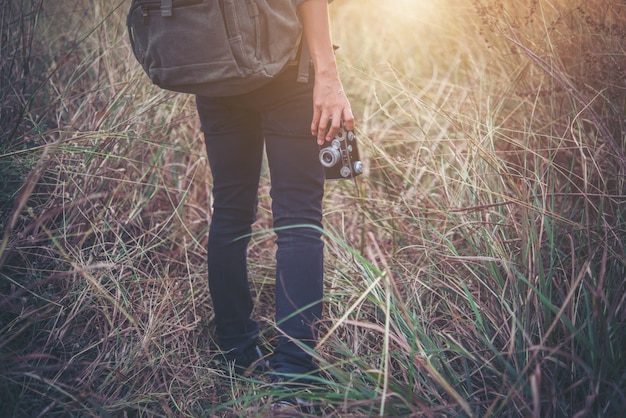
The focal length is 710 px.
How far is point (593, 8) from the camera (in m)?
2.329
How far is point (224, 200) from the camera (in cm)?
194.6
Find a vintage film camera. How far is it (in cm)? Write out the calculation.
Location: (341, 156)
Edge pixels: (340, 179), (342, 127)
Size in the image = sqrt((342 - 340)^2 + (179 - 127)^2) = 52 px
Physical size ≈ 13.3 cm
Depth = focal length * physical size / size in the image = 710 * 13.3 / 52 = 181.6 cm
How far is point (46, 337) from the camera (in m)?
2.022
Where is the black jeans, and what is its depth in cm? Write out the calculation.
Location: (289, 214)
Edge pixels: (259, 88), (277, 370)
Size in the image = sqrt((277 - 259)^2 + (370 - 88)^2) = 283 px
Physical size ≈ 72.6 cm
Depth = focal length * physical size / size in the image = 710 * 72.6 / 283 = 182.1 cm
